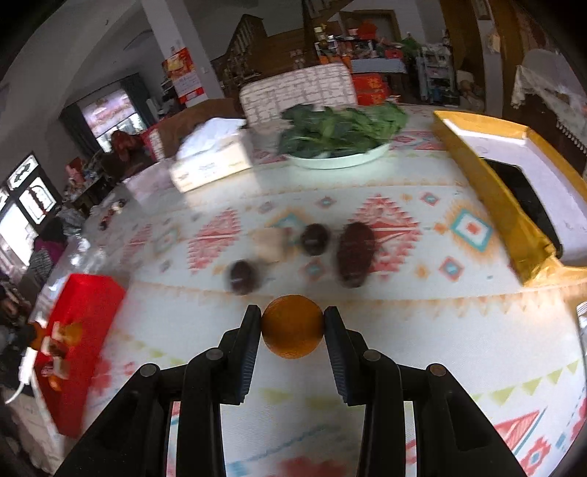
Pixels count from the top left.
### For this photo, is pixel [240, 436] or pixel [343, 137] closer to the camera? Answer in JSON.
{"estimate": "pixel [240, 436]"}

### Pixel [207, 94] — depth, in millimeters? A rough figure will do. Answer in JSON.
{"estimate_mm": 1950}

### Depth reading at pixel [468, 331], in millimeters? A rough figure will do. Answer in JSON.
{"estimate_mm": 110}

